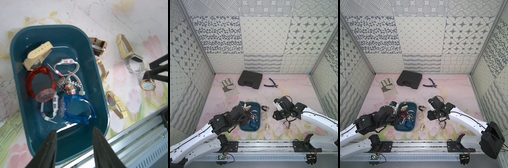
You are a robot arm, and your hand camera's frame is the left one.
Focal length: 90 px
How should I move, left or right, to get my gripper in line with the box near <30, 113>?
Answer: Left
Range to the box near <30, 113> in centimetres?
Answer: 19.0 centimeters
